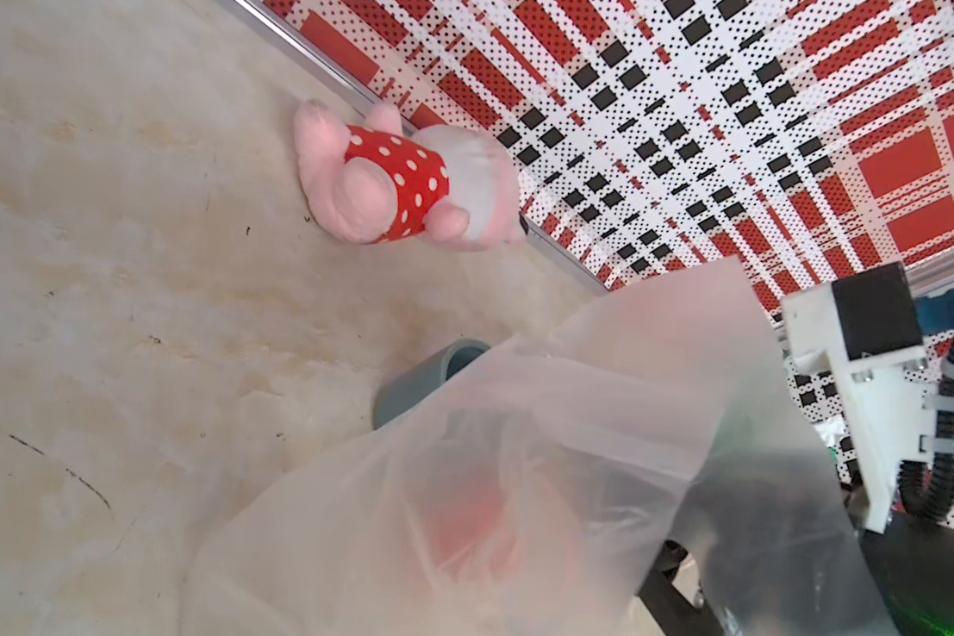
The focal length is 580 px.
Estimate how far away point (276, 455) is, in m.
0.330
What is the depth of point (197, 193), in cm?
34.6
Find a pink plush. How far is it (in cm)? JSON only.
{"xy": [387, 186], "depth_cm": 36.8}
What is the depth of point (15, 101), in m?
0.287
